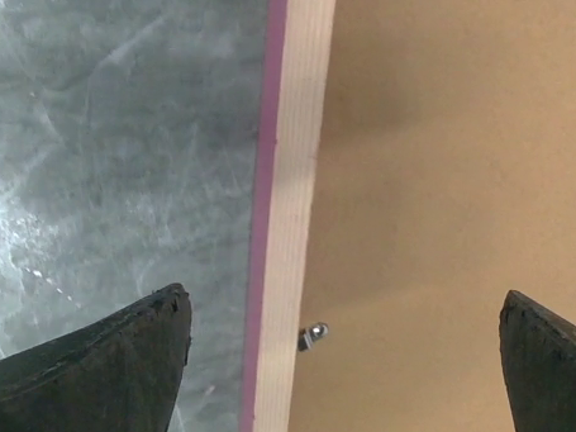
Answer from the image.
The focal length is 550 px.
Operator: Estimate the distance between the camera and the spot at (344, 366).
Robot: It's roughly 23.9 centimetres from the lens.
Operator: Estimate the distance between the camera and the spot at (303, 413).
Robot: It's roughly 24.2 centimetres from the lens.
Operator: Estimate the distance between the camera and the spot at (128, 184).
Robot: It's roughly 18.9 centimetres from the lens.
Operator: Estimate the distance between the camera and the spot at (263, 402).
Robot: It's roughly 21.8 centimetres from the lens.
